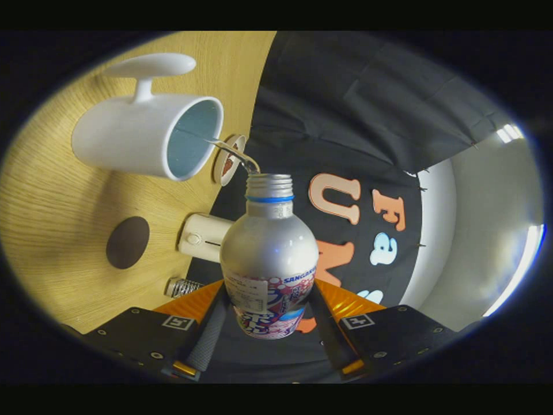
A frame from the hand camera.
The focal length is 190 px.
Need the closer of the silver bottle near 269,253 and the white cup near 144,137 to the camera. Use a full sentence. Of the white cup near 144,137 and the silver bottle near 269,253, the one nearer the lens is the white cup.
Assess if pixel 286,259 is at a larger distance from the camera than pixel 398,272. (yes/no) No.
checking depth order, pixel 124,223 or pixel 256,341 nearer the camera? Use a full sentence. Of pixel 124,223 and pixel 256,341, the one in front from the camera's view is pixel 124,223.
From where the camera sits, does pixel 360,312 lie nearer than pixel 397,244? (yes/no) Yes.
